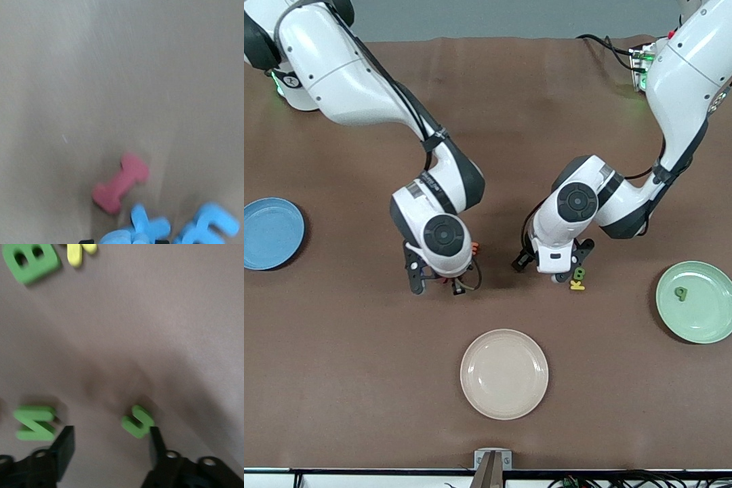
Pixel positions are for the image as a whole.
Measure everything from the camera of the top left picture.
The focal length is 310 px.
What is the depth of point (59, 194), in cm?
17.1
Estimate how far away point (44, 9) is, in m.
0.160
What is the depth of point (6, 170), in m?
0.166
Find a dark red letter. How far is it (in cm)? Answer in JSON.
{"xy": [120, 184], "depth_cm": 16.6}
